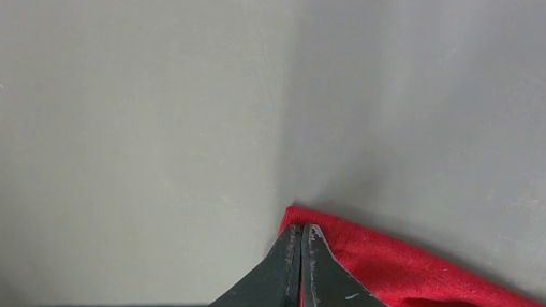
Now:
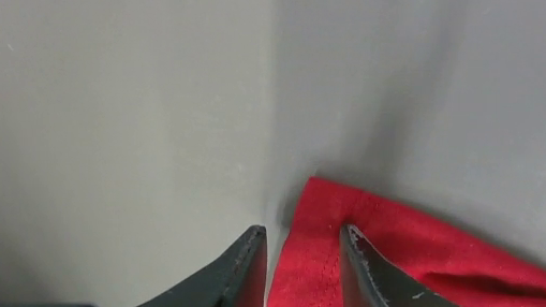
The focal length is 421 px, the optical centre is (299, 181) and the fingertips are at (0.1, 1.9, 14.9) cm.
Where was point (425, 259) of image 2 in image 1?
[401, 283]
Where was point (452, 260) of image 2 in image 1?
[427, 284]
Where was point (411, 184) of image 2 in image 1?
[390, 215]
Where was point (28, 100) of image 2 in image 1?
[19, 135]
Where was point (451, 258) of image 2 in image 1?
[425, 282]
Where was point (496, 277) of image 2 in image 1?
[470, 302]
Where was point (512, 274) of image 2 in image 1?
[485, 298]
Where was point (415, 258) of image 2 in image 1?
[392, 282]
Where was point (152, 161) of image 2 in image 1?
[140, 192]
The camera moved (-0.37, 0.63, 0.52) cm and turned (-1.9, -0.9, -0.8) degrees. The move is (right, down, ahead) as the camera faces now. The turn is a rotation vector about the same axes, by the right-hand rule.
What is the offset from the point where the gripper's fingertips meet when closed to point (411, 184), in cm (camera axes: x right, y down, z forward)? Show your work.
In image 1: (390, 215)
Lens distortion: small, but the parallax is too slight for a reliable depth
Depth by eye ≈ 13.6 cm
Right of the camera = (x − centre x) × depth ÷ focal length = (411 − 299) × 13.6 ÷ 421 = 3.6 cm
Down from the camera = (y − centre y) × depth ÷ focal length = (184 − 181) × 13.6 ÷ 421 = 0.1 cm
From the fingertips = (right, down, depth) − fingertips = (3.6, 0.1, 13.6) − (0.1, 1.9, 14.9) = (3.5, -1.8, -1.3) cm
Would closing now pinch that exact spot? no
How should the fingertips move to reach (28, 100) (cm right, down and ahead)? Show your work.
In image 1: (19, 135)
Lens distortion: small
Corrected for the turn = (19, 135) rotated by (1.9, 0.9, 0.8) degrees = (28, 118)
Disparity in y = 118 − 100 = 18 px
Pixels from centre = 118 − 181 = -63 px
Depth = (focal length × move down − pixels from centre × move ahead) ÷ disparity = (421 × 0.63 − (-63) × 0.52) ÷ 18 = (265.23 − (-32.76)) ÷ 18 = 297.99 ÷ 18 = 16.6 cm
Right of the camera ≈ -10.9 cm
Down from the camera ≈ -3.2 cm
From the fingertips = (right, down, depth) − fingertips = (-10.9, -3.2, 16.6) − (0.1, 1.9, 14.9) = (-11.0, -5.1, 1.7) cm
Would closing now pinch that exact spot? no
